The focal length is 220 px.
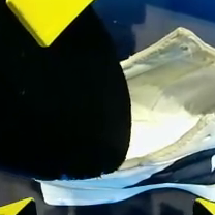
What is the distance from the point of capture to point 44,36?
65 millimetres

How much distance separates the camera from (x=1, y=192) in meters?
0.187

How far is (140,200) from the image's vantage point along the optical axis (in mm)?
183

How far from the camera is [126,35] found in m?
0.292

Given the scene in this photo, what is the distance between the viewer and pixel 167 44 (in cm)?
12.6

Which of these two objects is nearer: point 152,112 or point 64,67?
point 64,67

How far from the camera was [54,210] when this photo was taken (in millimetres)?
179

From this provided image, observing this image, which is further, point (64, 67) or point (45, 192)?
point (45, 192)

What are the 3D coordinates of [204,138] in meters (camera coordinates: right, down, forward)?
(0.049, 0.016, 0.102)

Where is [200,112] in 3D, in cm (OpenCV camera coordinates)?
(8.8, 0.4, 19.6)

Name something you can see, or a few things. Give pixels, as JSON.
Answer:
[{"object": "shoe", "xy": [201, 116]}]

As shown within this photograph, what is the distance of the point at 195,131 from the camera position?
9.9 centimetres

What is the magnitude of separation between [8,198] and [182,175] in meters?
0.160

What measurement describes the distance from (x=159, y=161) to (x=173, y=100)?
0.297ft

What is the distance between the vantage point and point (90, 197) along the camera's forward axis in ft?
0.552

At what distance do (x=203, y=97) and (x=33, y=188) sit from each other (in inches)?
6.97

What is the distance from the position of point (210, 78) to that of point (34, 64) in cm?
13.2
